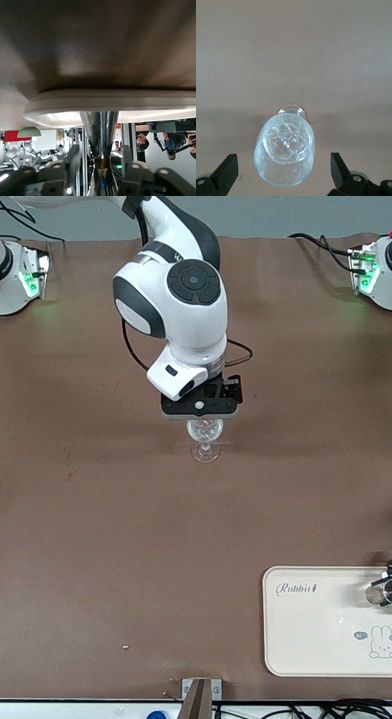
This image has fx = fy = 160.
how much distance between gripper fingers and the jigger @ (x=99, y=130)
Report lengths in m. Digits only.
0.059

